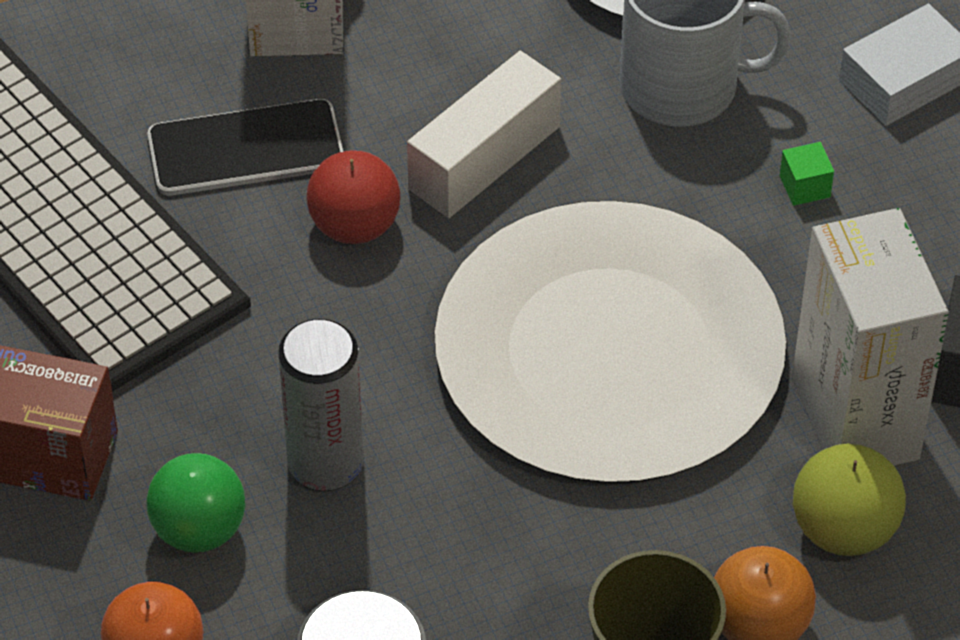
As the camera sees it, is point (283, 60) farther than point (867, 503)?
Yes

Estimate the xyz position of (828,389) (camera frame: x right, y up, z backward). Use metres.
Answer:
(0.238, -0.047, -2.138)

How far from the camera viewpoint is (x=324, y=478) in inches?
84.55

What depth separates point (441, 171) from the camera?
2.276 meters

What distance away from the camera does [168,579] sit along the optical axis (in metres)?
2.121

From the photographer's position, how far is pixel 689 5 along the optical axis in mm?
2385

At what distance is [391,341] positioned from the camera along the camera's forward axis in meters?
2.243

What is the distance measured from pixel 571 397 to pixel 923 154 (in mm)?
352

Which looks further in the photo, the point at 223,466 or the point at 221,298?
the point at 221,298

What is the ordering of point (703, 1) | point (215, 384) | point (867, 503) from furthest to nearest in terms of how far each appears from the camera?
point (703, 1)
point (215, 384)
point (867, 503)

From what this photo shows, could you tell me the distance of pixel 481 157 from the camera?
2296mm

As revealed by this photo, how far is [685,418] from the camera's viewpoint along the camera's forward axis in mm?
2193

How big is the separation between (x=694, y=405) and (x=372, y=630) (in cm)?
30.2

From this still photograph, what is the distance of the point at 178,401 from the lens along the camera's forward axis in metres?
2.211

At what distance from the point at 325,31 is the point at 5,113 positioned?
9.84 inches

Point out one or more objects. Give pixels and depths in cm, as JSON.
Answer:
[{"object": "can", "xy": [321, 404], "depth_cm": 207.9}, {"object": "ball", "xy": [195, 502], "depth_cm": 208.5}]

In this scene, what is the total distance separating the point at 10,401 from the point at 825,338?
552 millimetres

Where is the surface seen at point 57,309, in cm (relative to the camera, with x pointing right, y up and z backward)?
(-30.2, 0.7, -223.9)
